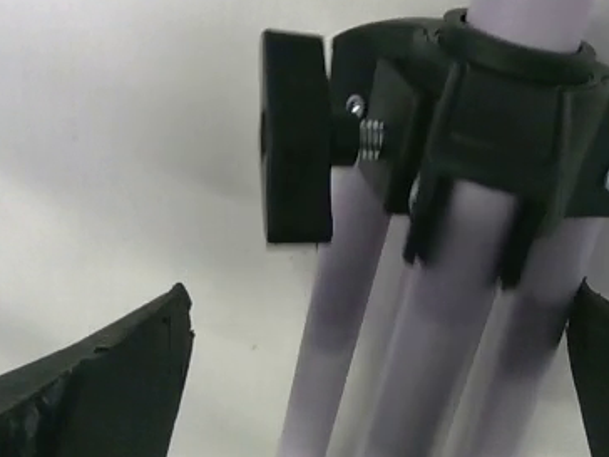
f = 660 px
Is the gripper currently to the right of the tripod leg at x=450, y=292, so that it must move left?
no
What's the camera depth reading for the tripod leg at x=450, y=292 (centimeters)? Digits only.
10.8
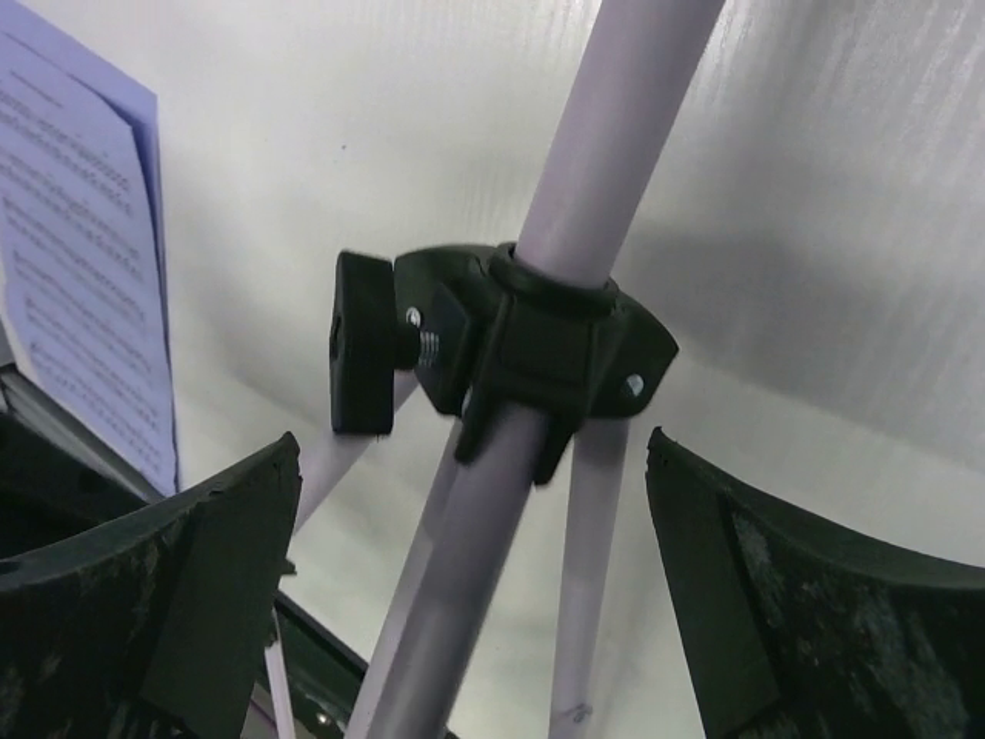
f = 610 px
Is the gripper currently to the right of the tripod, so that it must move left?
no
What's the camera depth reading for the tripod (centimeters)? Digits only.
10.5
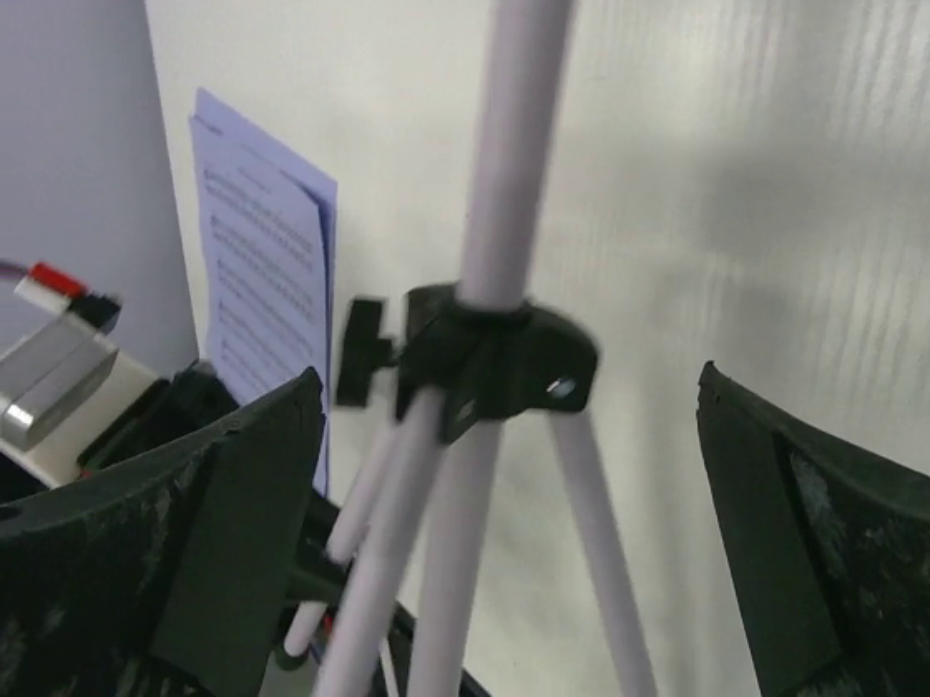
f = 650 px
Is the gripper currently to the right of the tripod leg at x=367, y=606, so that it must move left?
yes
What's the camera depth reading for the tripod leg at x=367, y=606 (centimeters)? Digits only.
15.7
